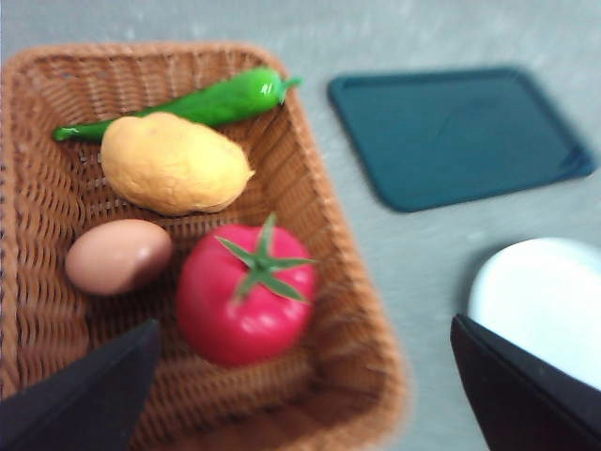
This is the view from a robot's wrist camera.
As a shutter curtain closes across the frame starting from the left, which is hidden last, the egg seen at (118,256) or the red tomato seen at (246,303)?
the red tomato

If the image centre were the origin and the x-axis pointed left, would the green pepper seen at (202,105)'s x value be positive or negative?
positive

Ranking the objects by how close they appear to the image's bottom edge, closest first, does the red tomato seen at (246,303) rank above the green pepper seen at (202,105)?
yes

